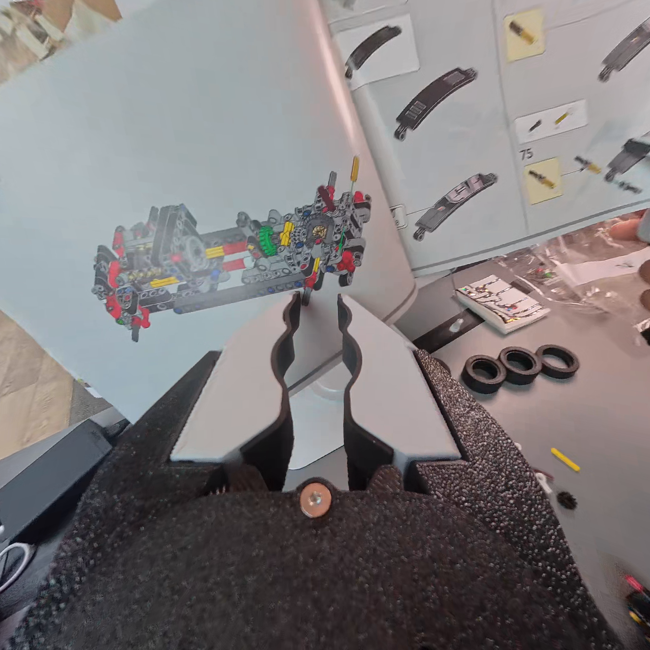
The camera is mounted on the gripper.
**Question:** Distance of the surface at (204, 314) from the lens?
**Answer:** 152 mm from the camera.

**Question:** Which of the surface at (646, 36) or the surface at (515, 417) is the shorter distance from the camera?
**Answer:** Going with the surface at (646, 36).

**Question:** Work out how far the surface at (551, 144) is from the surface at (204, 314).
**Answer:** Close to 260 mm.

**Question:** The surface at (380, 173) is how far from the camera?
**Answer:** It's roughly 191 mm from the lens.

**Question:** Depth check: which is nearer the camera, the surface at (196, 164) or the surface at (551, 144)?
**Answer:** I'd say the surface at (196, 164).

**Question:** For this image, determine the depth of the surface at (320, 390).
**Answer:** About 342 mm.

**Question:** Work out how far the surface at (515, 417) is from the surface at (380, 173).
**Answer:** Around 288 mm, point to point.

